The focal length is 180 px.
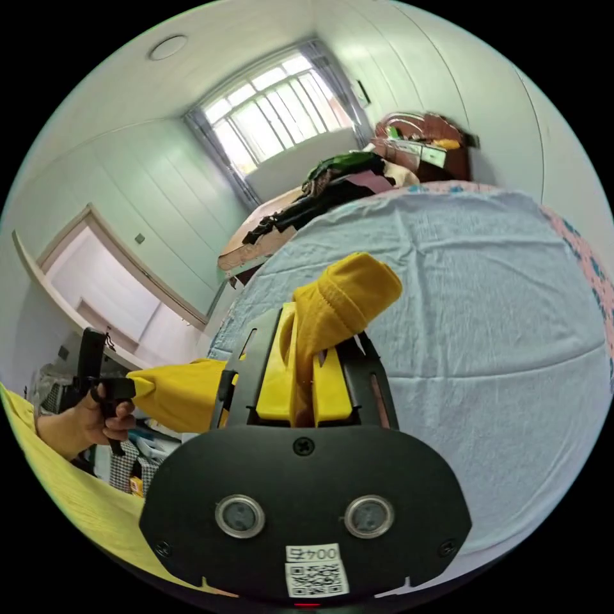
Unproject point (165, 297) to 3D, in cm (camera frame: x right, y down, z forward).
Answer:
(-174.2, -17.7, 179.0)

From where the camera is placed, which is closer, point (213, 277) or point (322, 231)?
point (322, 231)

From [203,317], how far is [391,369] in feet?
8.153

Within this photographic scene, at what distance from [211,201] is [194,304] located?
5.817 ft

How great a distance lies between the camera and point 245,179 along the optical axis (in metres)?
2.777

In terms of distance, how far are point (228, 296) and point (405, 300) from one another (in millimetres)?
2441

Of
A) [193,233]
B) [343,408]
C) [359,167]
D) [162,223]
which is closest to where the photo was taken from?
[343,408]

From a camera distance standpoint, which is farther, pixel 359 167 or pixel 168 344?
pixel 168 344

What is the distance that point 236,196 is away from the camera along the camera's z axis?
115.22 inches

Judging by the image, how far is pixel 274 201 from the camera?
7.921 ft

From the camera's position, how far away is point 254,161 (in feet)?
8.215

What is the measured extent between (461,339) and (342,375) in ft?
0.926

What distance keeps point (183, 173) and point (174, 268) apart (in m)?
1.627

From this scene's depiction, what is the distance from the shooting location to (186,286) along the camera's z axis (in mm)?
2022

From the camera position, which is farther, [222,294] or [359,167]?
[222,294]

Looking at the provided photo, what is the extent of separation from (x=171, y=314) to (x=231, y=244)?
1692mm

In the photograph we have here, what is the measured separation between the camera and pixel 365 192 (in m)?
1.208

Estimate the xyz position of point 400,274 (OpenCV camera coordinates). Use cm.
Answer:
(20.6, -8.3, 35.4)

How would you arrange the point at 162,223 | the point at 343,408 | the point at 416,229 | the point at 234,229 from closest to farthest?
the point at 343,408, the point at 416,229, the point at 162,223, the point at 234,229

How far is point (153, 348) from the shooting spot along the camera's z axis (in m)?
2.150

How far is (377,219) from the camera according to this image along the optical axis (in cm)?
50.9

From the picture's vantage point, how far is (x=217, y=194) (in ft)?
8.251

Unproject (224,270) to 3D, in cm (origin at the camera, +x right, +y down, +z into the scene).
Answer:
(-95.8, -48.9, 192.8)
